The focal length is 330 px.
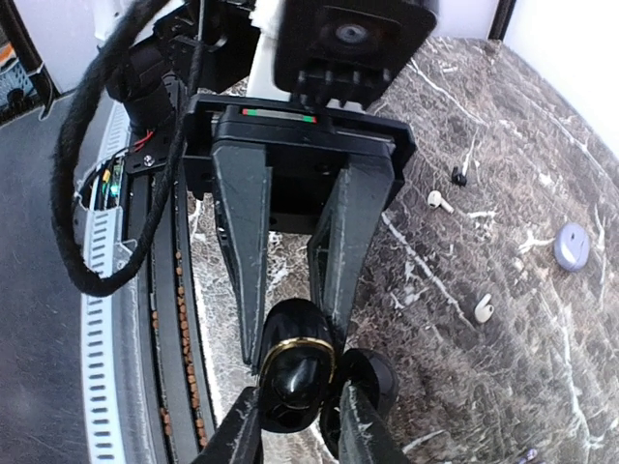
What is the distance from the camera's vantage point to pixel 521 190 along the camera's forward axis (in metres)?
0.355

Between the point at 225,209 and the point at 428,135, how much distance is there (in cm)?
37.2

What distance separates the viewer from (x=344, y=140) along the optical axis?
0.126m

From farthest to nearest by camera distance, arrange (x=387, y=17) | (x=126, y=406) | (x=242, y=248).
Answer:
(x=126, y=406), (x=242, y=248), (x=387, y=17)

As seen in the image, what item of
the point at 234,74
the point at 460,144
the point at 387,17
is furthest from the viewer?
the point at 460,144

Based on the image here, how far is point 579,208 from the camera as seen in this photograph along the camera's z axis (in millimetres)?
341

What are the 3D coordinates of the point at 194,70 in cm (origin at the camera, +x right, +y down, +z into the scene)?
(-6.9, -10.6, 19.1)

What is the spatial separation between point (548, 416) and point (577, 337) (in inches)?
3.67

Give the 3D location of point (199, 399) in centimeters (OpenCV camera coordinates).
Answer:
(-8.5, 14.1, 24.7)

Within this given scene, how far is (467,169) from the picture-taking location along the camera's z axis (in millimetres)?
372

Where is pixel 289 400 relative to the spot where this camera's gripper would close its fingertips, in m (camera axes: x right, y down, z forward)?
(-0.004, 0.001, 0.002)

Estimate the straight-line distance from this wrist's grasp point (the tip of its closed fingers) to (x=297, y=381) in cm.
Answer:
0.8

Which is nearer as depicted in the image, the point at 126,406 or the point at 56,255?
the point at 126,406

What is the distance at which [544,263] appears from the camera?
11.90 inches

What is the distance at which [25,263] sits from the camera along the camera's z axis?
310 mm

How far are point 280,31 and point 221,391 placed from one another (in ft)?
0.864

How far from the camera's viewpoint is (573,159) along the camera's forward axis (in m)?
0.389

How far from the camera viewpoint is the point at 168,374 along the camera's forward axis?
257mm

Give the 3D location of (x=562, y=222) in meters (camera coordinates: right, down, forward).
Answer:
(0.332, -0.013, 0.329)

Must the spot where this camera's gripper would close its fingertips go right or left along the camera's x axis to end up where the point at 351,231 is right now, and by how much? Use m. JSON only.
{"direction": "right", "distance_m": 0.018}

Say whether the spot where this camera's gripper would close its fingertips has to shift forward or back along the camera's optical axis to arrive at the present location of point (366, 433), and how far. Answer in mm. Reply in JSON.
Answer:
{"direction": "back", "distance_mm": 27}

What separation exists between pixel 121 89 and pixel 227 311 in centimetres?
27.8

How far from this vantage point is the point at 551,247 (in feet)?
1.022

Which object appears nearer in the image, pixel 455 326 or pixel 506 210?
pixel 455 326

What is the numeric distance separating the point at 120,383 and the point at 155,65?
1.103 ft

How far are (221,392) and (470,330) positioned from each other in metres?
0.229

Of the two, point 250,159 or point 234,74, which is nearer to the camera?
point 250,159
